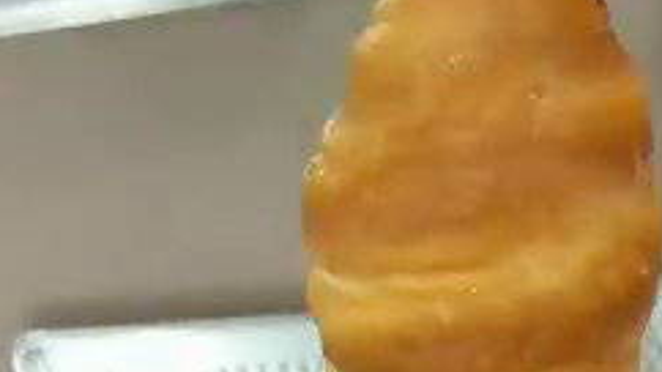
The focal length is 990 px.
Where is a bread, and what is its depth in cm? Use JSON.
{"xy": [485, 217], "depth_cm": 11.4}
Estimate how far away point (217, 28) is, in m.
0.337
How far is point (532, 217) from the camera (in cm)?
11.5
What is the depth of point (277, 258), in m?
0.365
